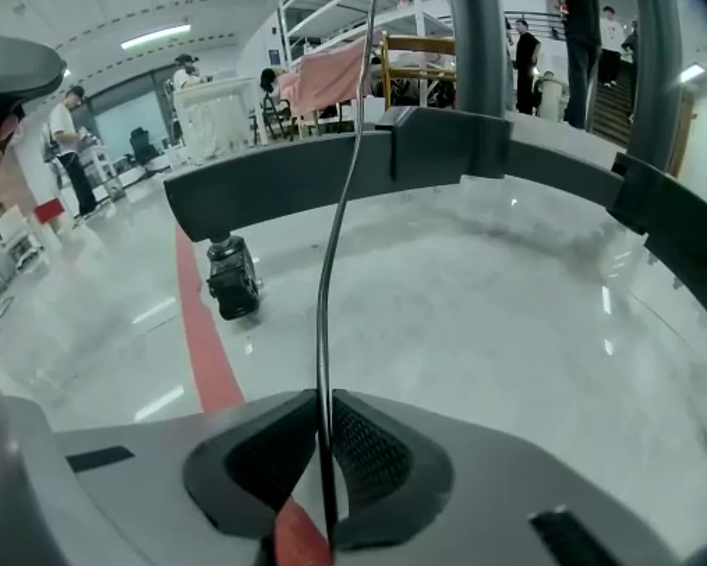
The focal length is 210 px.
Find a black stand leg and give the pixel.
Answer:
[299, 180]

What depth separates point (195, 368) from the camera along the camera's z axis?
0.136 m

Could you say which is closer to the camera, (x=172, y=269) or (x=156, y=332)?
(x=156, y=332)

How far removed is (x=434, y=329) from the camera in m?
0.157

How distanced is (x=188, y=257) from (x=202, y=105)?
2.716m

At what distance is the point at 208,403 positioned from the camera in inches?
4.63

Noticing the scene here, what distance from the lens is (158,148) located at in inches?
114.38

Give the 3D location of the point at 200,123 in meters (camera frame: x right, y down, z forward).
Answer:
(-1.652, -1.822, 1.658)

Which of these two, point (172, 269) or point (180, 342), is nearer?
point (180, 342)

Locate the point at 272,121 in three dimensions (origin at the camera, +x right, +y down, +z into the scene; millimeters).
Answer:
(-1177, -2509, 2647)

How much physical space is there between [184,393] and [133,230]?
2.065ft

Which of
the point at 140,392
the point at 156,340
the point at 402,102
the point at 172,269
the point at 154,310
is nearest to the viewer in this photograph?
the point at 140,392

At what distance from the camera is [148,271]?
0.244 metres

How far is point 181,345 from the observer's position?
0.498ft

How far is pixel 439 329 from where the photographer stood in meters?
0.157

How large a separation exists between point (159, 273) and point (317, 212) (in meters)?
0.262

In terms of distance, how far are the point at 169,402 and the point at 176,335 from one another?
6.9 centimetres

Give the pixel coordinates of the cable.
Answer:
(336, 229)

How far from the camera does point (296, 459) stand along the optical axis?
80 mm
